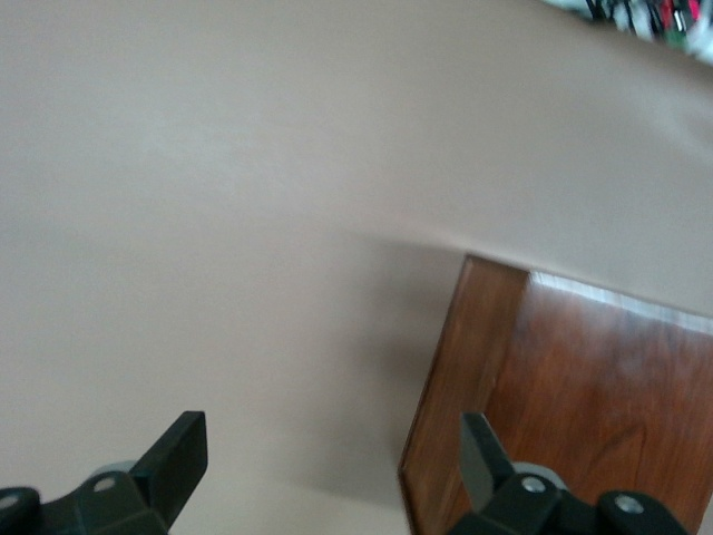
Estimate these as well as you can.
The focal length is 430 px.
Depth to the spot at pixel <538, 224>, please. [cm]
about 61.3 centimetres
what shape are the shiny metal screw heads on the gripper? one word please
round
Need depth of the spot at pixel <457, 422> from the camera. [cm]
about 47.8 centimetres
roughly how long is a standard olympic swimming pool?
an olympic swimming pool is 50 metres long.
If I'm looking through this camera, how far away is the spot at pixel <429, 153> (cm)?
about 59.6 centimetres
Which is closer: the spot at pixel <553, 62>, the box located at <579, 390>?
the box located at <579, 390>
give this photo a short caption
gripper near a brown wooden object
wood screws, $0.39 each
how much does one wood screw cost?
$0.39
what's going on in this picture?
a black two-fingered gripper is over a plain pale surface, with a glossy reddish-brown wooden object at the lower right and a blurry colourful clutter in the top right corner.
